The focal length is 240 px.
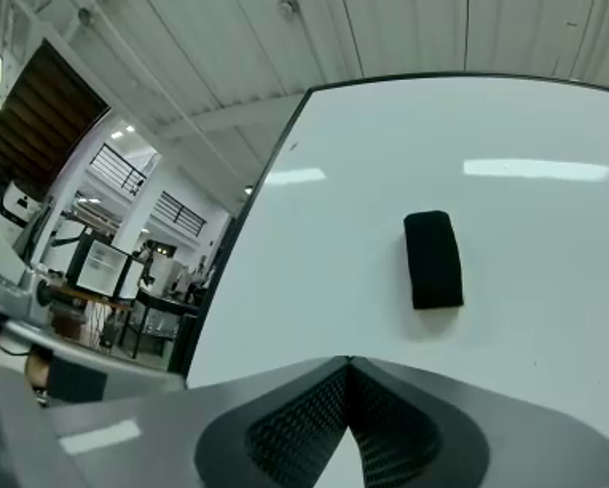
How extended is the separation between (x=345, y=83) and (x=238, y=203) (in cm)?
332.8

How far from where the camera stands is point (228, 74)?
1780 mm

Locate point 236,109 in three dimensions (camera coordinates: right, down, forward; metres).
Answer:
(-0.651, -1.213, 2.066)

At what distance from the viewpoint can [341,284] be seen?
27.9cm

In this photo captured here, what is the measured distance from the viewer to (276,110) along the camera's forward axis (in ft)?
5.917

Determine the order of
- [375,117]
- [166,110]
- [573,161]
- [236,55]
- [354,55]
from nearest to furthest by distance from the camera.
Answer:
[573,161] → [375,117] → [354,55] → [236,55] → [166,110]

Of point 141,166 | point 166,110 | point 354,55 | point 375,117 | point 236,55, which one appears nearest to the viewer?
point 375,117

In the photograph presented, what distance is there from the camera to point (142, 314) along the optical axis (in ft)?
8.459

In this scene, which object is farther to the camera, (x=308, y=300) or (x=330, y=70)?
(x=330, y=70)

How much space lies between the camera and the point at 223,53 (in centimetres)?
159.9

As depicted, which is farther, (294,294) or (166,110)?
(166,110)

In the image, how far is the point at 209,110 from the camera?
2.267 meters

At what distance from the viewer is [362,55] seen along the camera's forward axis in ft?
4.127

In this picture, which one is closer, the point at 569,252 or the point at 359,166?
the point at 569,252

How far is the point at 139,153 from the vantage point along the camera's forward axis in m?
3.633

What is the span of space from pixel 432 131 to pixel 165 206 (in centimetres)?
456.1

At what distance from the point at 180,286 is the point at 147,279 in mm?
621

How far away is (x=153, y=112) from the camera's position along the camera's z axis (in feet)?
8.300

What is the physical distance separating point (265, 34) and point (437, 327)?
193.3cm

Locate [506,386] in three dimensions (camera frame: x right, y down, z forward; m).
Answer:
(0.179, 0.134, 0.151)

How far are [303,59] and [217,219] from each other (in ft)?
12.014

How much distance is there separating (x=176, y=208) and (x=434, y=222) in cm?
461.3

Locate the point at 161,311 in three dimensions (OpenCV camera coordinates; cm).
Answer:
(-172.2, 78.3, 272.6)
